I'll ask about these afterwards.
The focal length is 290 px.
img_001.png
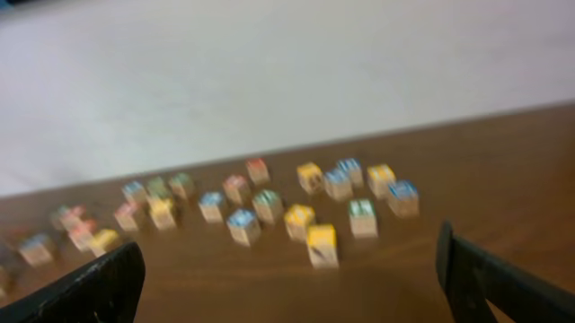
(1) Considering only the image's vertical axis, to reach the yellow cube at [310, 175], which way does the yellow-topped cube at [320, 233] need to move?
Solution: up
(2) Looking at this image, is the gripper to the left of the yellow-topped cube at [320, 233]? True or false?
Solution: true
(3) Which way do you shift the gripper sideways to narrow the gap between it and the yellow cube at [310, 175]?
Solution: right
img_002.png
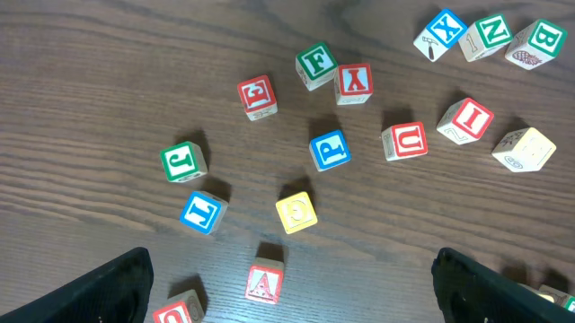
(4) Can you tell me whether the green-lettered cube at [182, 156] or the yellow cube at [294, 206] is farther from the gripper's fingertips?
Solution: the green-lettered cube
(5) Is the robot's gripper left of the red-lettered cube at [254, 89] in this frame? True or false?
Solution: false
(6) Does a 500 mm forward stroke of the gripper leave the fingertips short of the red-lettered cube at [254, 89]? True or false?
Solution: false
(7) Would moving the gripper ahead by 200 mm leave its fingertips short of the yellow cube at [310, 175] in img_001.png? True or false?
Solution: true
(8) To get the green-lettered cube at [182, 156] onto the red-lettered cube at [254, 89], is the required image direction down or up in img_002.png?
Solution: up
